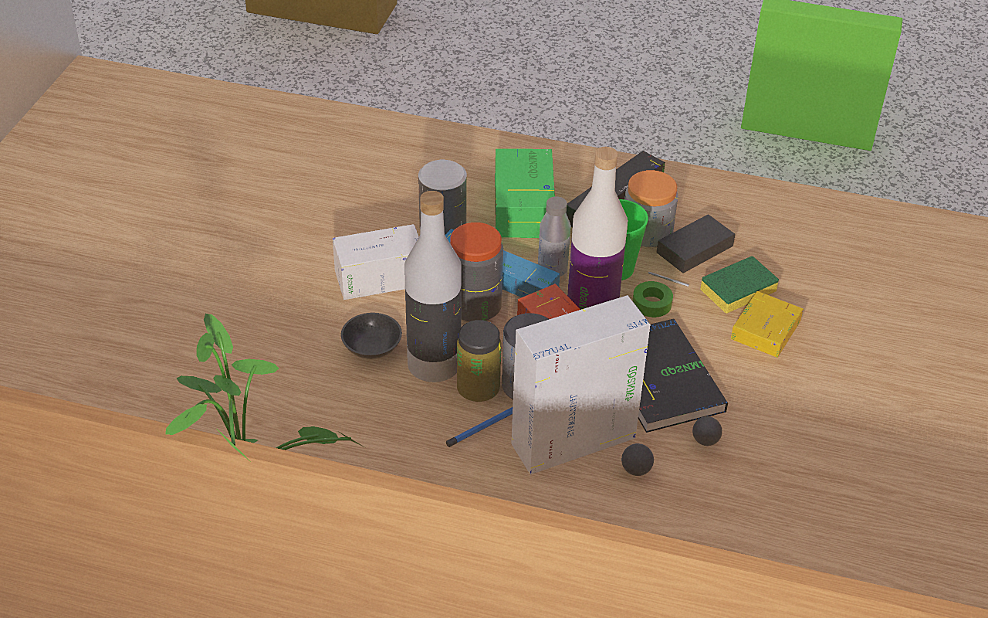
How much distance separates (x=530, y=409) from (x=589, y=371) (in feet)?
0.292

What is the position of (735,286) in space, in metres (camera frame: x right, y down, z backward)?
(0.360, -0.034, -2.109)

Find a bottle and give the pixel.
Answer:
[555, 237]

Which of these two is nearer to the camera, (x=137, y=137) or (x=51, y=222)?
(x=51, y=222)

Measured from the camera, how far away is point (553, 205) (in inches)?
80.94

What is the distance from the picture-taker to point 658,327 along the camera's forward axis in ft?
6.726

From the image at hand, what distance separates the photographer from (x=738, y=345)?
2.053m

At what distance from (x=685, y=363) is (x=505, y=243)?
0.376 metres

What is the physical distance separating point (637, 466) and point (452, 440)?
25.0cm

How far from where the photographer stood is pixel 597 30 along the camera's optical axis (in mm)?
3929

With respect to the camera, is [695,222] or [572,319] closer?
[572,319]

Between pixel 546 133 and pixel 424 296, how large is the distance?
5.788ft

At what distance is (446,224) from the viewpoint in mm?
2181

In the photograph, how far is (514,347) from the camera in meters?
1.891

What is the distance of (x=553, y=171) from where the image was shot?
2.244 metres

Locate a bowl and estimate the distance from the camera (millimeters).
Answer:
(371, 335), 2047 millimeters

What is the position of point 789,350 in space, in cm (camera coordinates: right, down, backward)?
(42.8, 6.0, -204.8)

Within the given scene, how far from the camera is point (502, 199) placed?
86.20 inches

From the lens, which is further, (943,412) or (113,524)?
(943,412)
